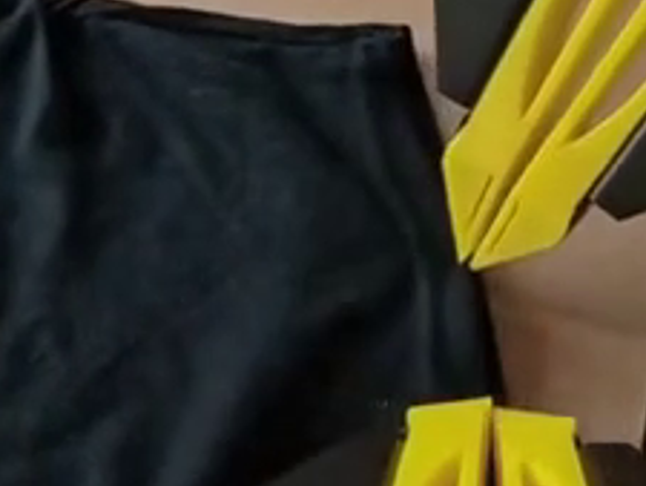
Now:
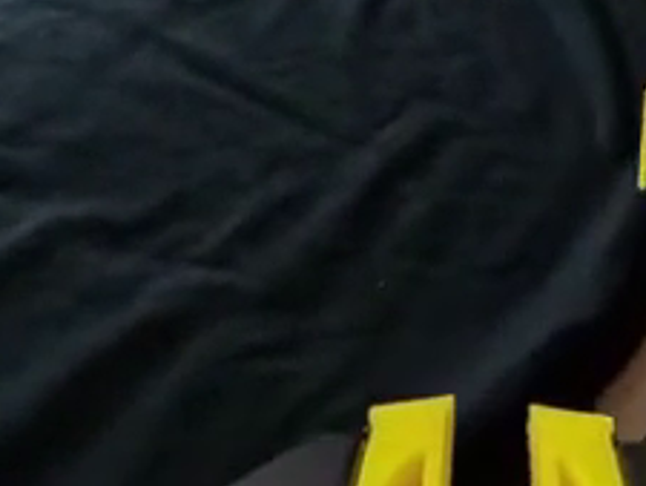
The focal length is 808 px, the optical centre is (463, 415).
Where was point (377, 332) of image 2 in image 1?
out of view
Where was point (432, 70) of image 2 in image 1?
[68, 481]
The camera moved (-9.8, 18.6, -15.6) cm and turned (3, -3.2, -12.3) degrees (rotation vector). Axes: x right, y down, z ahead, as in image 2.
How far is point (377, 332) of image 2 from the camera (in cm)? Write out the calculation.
Match in image 1: out of view, so can't triangulate
Depth by eye ≈ 32.7 cm
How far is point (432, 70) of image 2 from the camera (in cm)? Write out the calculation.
Match in image 1: (68, 481)
Lens distortion: too large to triangulate
Depth by eye ≈ 39.9 cm
